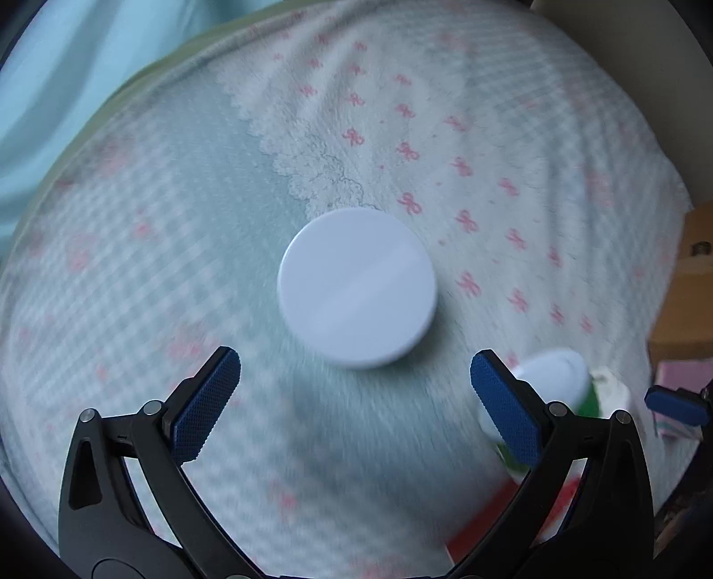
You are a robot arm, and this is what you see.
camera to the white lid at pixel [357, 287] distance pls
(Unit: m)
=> 0.113 m
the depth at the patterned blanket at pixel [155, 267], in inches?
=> 5.8 in
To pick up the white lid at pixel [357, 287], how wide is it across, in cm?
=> 6.9 cm
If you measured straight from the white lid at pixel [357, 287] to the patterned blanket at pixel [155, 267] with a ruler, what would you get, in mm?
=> 139 mm
